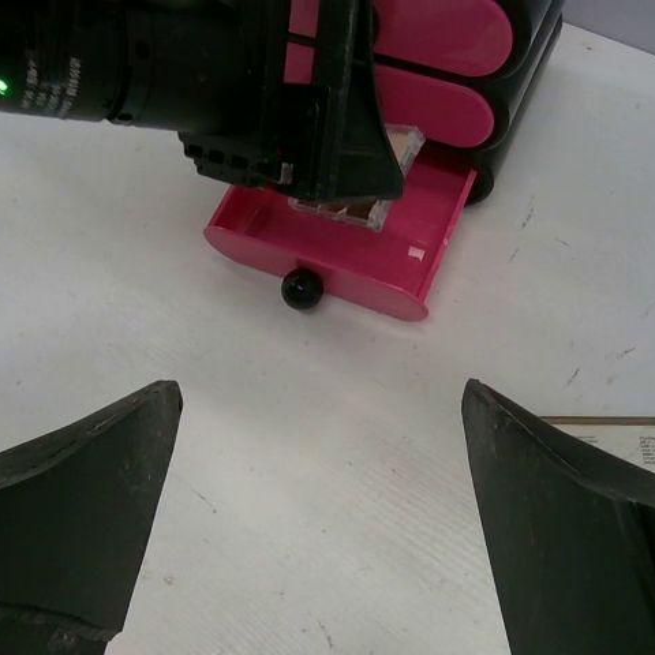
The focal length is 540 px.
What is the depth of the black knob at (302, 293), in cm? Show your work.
True span ≈ 2.9 cm
Endpoints: (302, 269), (302, 310)
Span in pixels = 310 − 269 = 41 px
Distance from the camera = focal length × true span ÷ span in pixels = 540 × 2.9 ÷ 41 = 38.2 cm
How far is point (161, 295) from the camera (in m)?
0.419
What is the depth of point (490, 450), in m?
0.126
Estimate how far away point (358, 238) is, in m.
0.420
